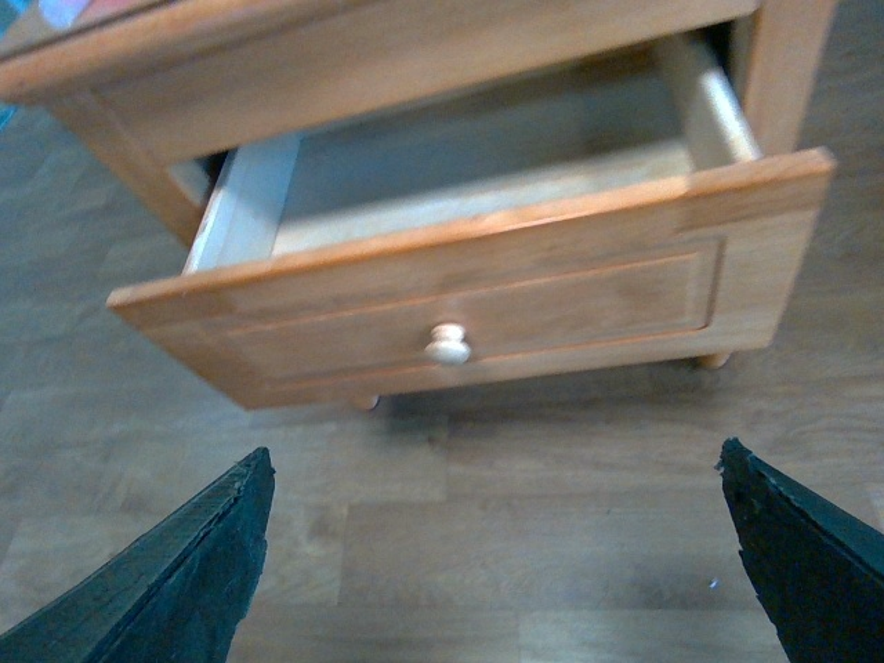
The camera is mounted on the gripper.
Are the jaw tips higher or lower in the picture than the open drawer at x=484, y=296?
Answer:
In the picture, the jaw tips appear lower than the open drawer at x=484, y=296.
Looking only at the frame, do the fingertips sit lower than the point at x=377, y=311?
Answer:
Yes.
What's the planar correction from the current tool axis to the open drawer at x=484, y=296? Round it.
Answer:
The alignment correction needed for the open drawer at x=484, y=296 in the gripper's own frame is 0.01m to the right and 0.06m down.
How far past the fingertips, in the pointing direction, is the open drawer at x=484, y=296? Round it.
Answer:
The remaining forward travel before the fingers are even with the open drawer at x=484, y=296 is 0.20m.
